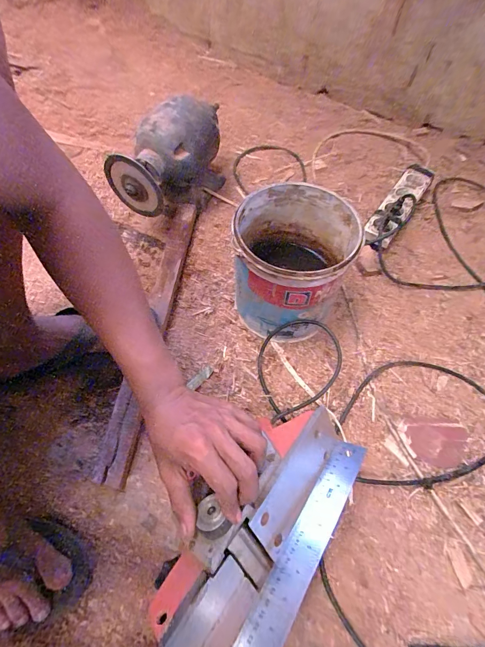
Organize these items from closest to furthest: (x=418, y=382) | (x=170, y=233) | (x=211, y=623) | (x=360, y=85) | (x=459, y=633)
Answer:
(x=211, y=623)
(x=459, y=633)
(x=418, y=382)
(x=170, y=233)
(x=360, y=85)

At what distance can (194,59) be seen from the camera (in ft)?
4.403

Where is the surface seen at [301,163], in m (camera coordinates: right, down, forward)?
(0.157, -0.428, 0.873)

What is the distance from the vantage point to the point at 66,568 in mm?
415

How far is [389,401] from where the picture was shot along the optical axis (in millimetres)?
533

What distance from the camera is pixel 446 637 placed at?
15.41 inches

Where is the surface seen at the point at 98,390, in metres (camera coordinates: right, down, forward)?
(-0.229, 0.106, 0.519)

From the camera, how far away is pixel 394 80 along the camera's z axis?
98.0 cm

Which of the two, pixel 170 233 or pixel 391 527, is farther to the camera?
pixel 170 233

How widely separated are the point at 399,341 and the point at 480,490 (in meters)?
0.248

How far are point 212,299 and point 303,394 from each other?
9.53 inches

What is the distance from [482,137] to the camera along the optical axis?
37.69 inches

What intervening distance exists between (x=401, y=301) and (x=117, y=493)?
589mm

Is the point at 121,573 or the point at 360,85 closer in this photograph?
the point at 121,573

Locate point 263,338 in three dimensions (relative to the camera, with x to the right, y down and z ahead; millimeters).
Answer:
(37, 26, 574)

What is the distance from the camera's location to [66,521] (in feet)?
1.458

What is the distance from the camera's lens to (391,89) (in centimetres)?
100.6

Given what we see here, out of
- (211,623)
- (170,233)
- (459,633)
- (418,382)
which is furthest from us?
(170,233)

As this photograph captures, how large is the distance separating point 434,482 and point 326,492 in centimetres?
20.1

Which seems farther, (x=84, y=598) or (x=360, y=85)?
(x=360, y=85)

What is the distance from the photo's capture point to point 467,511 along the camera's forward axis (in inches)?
18.02

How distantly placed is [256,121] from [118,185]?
64.0cm

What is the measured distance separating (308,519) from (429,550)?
0.694ft
